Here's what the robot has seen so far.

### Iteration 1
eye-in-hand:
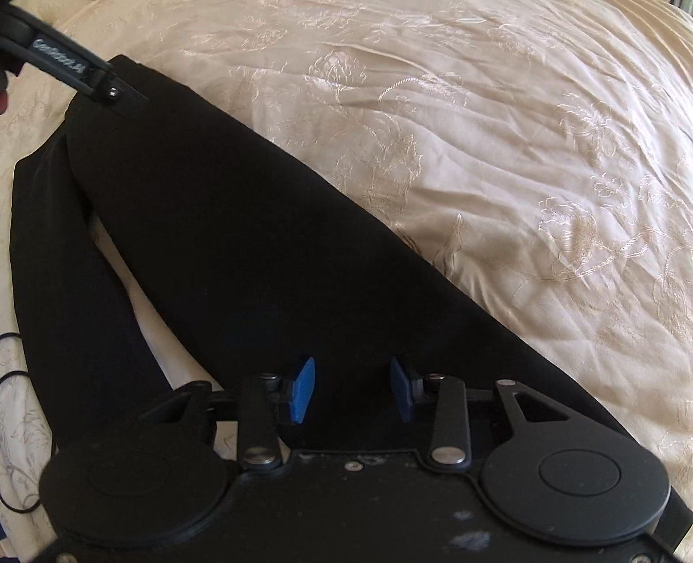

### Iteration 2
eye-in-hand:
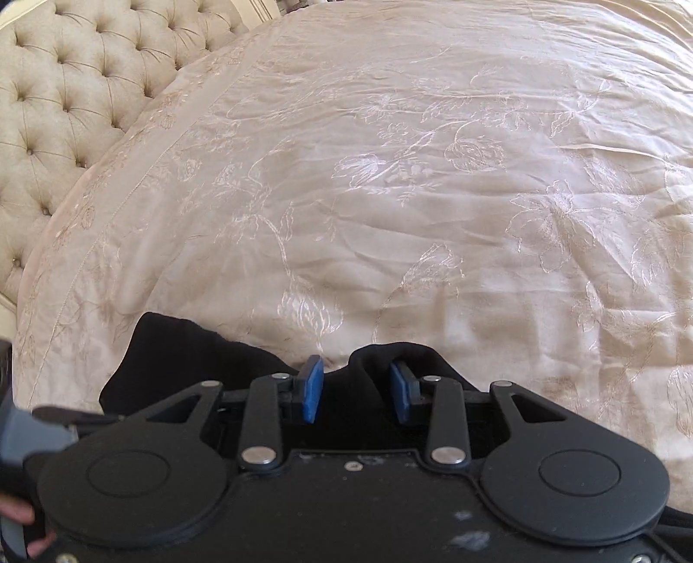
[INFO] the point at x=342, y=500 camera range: 1.8 in
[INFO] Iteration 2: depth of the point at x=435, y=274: 7.5 in
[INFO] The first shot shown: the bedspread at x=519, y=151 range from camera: 6.2 in
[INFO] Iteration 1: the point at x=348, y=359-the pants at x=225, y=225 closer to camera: The point at x=348, y=359
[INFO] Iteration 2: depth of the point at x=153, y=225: 14.5 in
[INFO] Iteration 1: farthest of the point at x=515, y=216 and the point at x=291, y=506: The point at x=515, y=216
